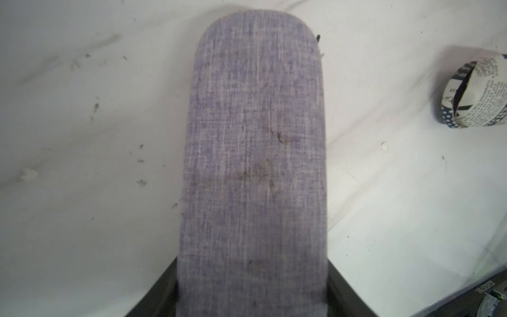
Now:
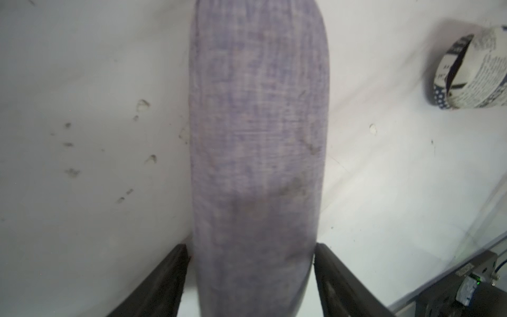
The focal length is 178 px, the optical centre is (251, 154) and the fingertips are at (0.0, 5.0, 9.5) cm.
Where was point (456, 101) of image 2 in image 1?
[463, 121]
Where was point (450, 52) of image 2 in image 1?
[455, 77]
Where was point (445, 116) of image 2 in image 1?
[455, 133]
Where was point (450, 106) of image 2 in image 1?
[458, 125]
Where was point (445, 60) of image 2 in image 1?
[451, 84]
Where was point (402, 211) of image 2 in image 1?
[415, 224]
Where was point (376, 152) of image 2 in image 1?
[388, 167]
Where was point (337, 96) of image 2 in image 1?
[351, 117]
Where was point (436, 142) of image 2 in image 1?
[447, 158]
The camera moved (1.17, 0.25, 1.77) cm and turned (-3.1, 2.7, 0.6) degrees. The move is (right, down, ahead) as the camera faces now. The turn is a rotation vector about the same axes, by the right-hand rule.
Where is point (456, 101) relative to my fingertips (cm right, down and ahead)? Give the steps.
Match in image 1: (463, 121)
Lens distortion: small
With the camera's turn undone = (463, 121) rotated by (3.1, -2.7, -0.6) degrees = (446, 111)
Parallax in x = 446 - 456 = -10 px
Pixels from centre = 446 - 251 = 195 px
Depth = (focal length * move right - pixels from centre * move ahead) / parallax = (178 * 1.17 - 195 * 1.77) / (-10) = (208.26 - 345.15) / (-10) = -136.89 / (-10) = 13.7 cm
Right of the camera ≈ 15.8 cm
Down from the camera ≈ -3.8 cm
Offset = (right, down, depth) - fingertips = (15.8, -3.8, 13.7) - (0.0, 5.0, 9.5) = (15.8, -8.8, 4.2) cm
If I closed now, would that point be between the fingertips? no
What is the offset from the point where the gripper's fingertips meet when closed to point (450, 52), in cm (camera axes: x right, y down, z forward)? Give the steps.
Match in image 1: (455, 77)
Lens distortion: small, but non-square pixels can throw off triangulation
Estimated depth ≈ 13.7 cm
Right of the camera ≈ 15.4 cm
Down from the camera ≈ -7.4 cm
Offset = (right, down, depth) - fingertips = (15.4, -7.4, 13.7) - (0.0, 5.0, 9.5) = (15.4, -12.4, 4.2) cm
If I closed now, would that point be between the fingertips? no
